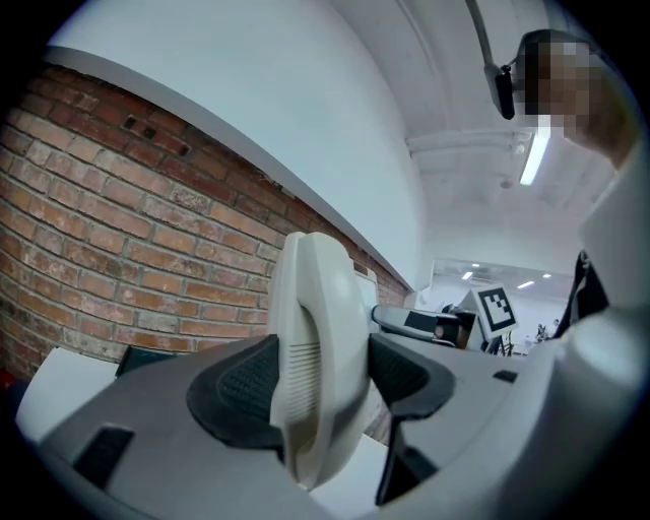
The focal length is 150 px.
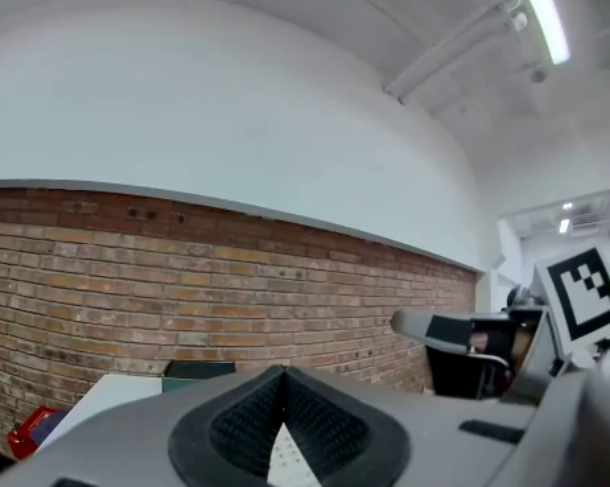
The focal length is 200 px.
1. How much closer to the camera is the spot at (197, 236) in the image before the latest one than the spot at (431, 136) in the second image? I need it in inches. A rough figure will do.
58 inches
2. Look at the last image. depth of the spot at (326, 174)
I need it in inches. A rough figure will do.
37 inches
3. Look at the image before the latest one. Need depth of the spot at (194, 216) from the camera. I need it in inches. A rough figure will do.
13 inches
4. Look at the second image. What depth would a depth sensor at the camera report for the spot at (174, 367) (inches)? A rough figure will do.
21 inches
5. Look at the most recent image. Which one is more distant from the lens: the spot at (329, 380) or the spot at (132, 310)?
The spot at (132, 310)
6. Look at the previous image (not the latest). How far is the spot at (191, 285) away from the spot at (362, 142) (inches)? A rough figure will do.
37 inches
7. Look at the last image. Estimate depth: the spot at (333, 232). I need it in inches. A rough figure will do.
42 inches
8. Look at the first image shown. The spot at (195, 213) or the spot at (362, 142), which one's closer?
The spot at (195, 213)
